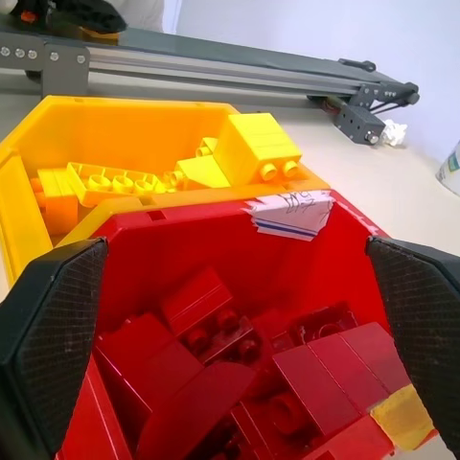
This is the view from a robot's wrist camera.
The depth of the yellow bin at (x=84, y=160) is 9.7 in.
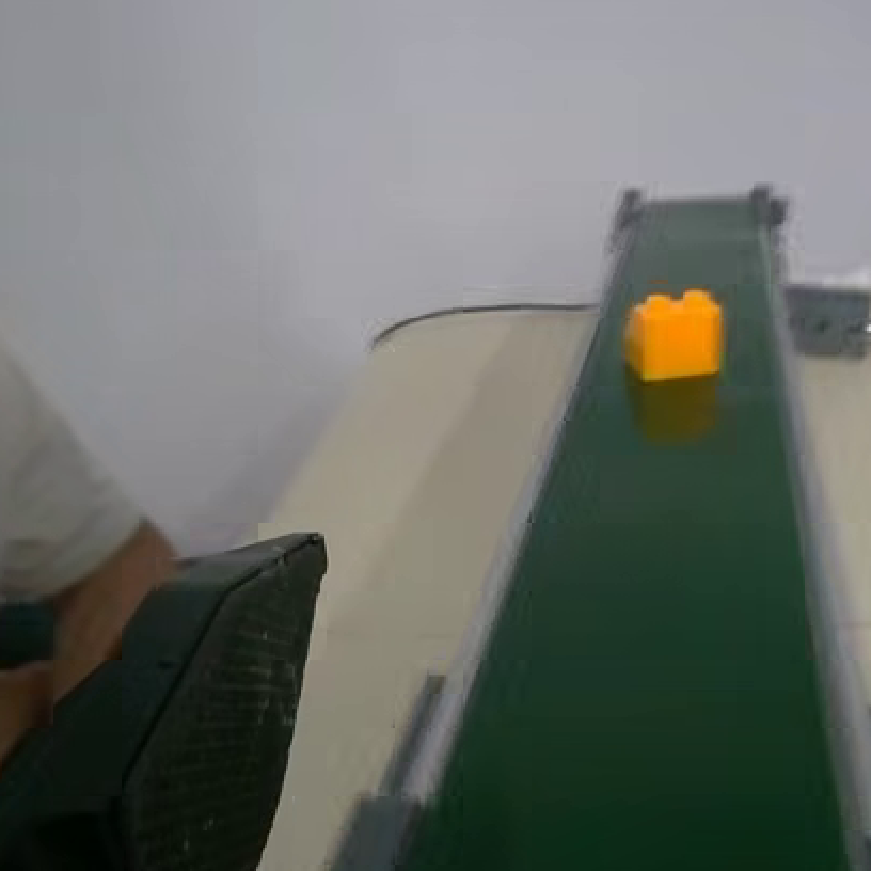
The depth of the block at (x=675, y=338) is 13.0 in.
